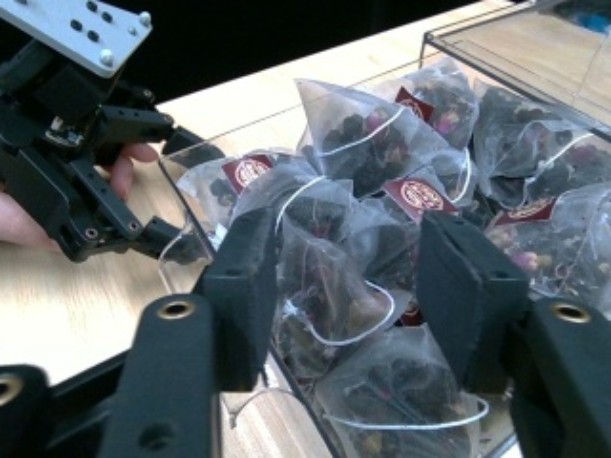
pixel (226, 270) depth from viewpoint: 7.5 centimetres.
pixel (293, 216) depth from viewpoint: 14.4 centimetres.
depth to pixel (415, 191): 14.1 centimetres.
